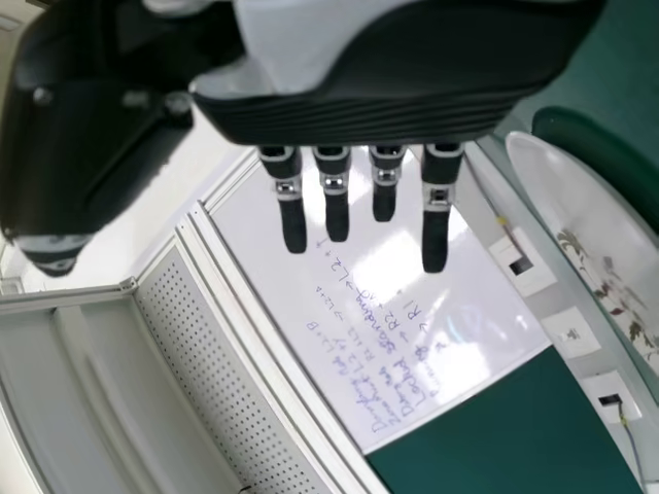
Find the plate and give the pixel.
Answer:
[577, 195]

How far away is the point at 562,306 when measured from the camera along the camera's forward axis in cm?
67.0
